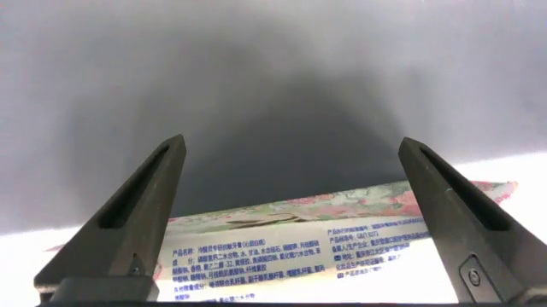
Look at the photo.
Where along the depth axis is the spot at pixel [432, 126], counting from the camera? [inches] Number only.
7.0

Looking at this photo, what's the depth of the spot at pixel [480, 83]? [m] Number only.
0.186

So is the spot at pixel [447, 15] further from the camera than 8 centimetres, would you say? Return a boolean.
True

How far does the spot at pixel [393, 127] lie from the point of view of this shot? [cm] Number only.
17.7

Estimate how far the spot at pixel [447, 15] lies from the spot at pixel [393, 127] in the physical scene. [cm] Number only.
9.2

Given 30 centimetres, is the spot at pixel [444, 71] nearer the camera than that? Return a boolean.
True

